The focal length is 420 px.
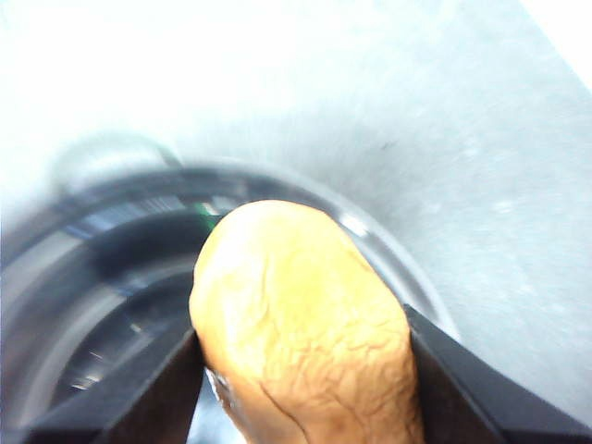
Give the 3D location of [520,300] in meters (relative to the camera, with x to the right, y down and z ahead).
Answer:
(0.184, 0.068, 0.358)

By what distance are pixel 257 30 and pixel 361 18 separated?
0.126 meters

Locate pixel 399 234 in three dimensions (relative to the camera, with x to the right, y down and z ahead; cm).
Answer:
(8.4, 1.2, 37.0)

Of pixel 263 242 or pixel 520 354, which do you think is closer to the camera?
pixel 263 242

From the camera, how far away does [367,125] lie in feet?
1.382

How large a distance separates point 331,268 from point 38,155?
343 mm

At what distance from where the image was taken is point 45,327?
222 millimetres

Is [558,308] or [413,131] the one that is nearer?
[558,308]

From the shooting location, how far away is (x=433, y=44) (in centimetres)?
48.9

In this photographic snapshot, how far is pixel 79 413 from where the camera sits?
0.072 meters

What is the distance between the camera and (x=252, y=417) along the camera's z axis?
9.5 cm

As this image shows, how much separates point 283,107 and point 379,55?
13.8 centimetres

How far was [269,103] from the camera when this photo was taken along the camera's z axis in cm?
41.5

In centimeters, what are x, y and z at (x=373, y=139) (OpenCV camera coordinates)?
(6.8, -8.1, 41.4)

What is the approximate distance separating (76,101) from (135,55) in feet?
0.252

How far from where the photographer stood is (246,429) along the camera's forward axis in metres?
0.099

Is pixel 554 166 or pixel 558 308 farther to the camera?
pixel 554 166

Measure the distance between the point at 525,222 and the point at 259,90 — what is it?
0.942ft

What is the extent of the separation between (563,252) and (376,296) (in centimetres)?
35.3

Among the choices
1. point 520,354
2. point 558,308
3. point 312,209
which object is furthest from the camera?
point 558,308

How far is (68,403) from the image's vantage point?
75 mm

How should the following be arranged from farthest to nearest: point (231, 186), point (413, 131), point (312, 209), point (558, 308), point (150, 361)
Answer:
point (413, 131) > point (558, 308) > point (231, 186) > point (312, 209) > point (150, 361)

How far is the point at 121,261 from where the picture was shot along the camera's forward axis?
23.6 cm
